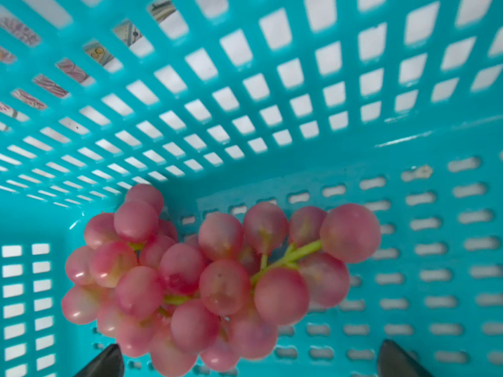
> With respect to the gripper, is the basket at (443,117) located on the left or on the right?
right
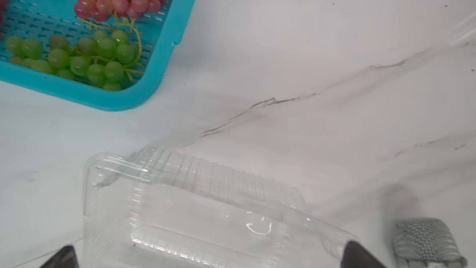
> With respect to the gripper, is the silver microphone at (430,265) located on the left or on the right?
right
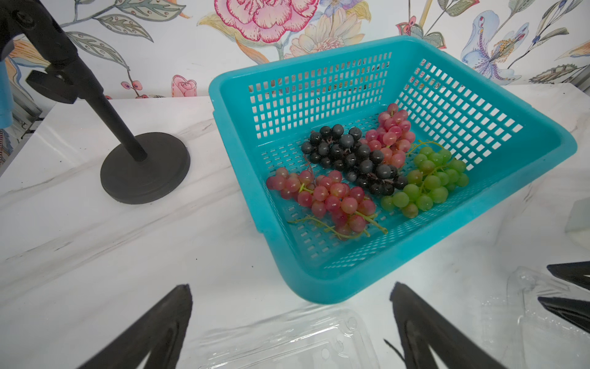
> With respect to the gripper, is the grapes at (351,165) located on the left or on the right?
right
